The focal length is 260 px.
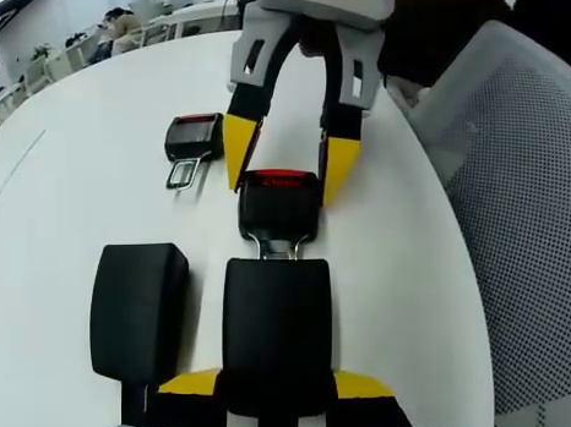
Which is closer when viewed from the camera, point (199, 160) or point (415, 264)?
point (415, 264)

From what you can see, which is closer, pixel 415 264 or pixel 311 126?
pixel 415 264

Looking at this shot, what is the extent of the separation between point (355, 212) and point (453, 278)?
92 mm

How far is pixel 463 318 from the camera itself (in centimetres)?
14.2

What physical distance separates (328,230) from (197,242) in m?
0.090

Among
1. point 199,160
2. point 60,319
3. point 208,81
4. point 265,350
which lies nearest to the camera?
point 265,350

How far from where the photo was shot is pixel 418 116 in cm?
28.1

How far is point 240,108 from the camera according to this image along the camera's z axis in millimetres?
156

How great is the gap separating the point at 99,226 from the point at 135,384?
0.131 meters

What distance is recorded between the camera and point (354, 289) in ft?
0.503

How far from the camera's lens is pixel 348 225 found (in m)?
0.182

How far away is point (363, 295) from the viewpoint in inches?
5.95

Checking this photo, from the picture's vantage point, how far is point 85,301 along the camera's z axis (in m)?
0.133

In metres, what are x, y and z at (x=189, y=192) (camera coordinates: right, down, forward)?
(-0.074, -0.017, 0.193)

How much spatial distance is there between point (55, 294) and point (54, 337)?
34 mm

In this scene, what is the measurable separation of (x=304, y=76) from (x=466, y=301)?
1.087ft

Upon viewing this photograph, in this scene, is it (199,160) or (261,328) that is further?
(199,160)

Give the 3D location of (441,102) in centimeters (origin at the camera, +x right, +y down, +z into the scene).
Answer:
(18.3, -13.6, 24.6)

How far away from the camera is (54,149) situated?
239 millimetres

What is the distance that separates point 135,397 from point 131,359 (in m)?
0.022

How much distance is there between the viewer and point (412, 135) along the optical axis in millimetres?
263

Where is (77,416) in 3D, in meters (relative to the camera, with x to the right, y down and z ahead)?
(-0.130, 0.123, 0.084)

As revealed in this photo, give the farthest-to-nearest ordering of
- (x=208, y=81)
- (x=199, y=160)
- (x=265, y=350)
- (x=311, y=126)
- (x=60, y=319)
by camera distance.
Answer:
(x=208, y=81) > (x=311, y=126) > (x=199, y=160) > (x=60, y=319) > (x=265, y=350)
